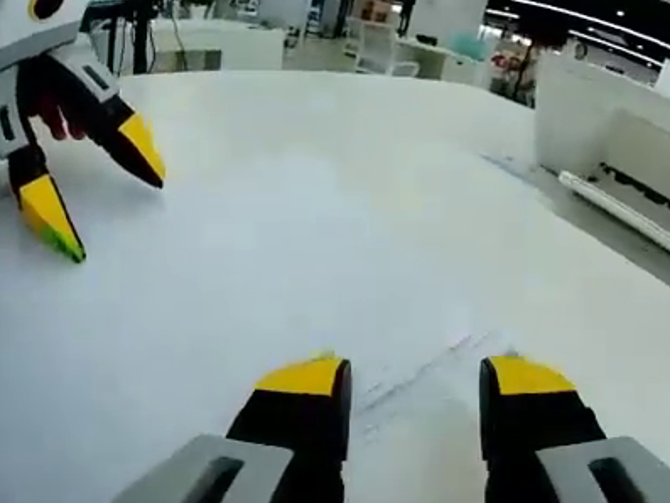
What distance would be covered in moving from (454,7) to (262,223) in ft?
18.11

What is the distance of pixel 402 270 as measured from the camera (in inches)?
7.63

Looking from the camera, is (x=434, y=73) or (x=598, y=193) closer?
(x=598, y=193)

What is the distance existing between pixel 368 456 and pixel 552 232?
0.24 m

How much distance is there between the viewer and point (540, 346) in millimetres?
153

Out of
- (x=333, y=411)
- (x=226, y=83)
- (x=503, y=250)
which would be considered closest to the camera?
(x=333, y=411)

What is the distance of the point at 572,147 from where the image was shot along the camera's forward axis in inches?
12.95

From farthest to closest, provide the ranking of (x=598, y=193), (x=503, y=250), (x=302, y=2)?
1. (x=302, y=2)
2. (x=598, y=193)
3. (x=503, y=250)

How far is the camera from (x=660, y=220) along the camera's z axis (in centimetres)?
27.4

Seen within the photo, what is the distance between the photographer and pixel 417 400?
128mm

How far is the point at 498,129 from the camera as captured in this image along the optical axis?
520mm

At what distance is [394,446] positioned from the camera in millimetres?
112

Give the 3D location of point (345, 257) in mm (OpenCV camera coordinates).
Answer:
(6, 3, 198)

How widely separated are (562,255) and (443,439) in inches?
7.18

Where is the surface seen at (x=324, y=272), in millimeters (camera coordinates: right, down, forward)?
(-5, 11, 185)

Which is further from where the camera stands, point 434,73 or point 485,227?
point 434,73

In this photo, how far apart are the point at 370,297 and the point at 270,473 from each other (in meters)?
0.12

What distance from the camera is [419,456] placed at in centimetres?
10.8

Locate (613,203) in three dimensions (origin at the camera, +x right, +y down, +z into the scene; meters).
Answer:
(0.250, -0.037, 0.249)

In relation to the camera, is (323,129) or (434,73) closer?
(323,129)

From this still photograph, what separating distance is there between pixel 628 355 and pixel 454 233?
14.1 cm

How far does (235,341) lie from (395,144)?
29.3 cm

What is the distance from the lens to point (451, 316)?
16.8 cm
